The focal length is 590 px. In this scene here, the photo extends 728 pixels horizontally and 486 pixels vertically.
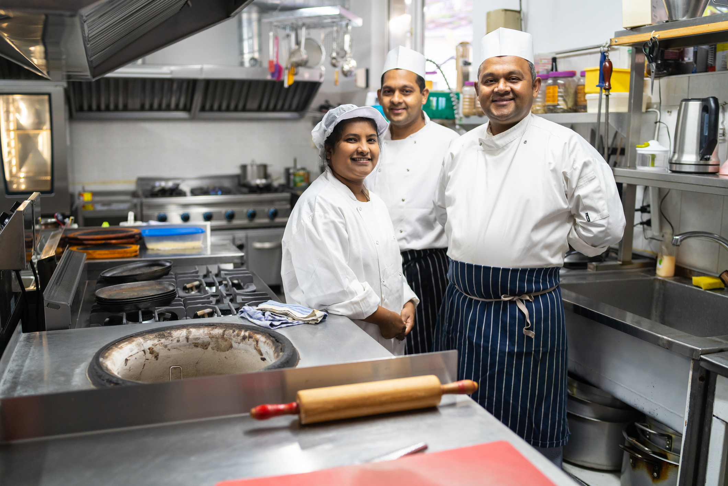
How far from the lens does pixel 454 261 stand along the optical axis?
2.14 metres

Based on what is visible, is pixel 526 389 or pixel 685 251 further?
pixel 685 251

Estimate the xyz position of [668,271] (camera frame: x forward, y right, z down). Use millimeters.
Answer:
(2545, 1322, 121)

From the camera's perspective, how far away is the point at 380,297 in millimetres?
1950

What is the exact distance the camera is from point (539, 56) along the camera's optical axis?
3035mm

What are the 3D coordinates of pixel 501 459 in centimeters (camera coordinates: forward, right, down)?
(94, 22, 35)

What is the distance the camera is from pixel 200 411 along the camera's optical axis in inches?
41.7

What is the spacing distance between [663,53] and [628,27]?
0.25 metres

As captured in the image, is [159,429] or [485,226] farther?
[485,226]

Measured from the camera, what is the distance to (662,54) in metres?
2.37

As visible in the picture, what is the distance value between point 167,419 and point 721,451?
5.12 ft

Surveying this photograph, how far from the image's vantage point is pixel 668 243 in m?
2.63

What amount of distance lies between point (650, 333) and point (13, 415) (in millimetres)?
1758

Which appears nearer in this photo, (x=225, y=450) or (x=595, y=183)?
(x=225, y=450)

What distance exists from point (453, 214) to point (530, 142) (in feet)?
1.20

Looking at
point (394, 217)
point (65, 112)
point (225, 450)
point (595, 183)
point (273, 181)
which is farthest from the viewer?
point (273, 181)

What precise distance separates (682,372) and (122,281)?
203 centimetres

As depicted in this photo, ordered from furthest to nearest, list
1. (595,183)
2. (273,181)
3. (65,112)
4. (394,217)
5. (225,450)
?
(273,181), (65,112), (394,217), (595,183), (225,450)

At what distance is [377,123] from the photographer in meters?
1.97

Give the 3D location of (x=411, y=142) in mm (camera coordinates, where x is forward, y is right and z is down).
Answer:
(2566, 209, -438)

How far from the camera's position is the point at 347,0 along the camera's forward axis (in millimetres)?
5109

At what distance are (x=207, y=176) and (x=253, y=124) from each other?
0.67 metres

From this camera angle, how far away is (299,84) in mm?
5332
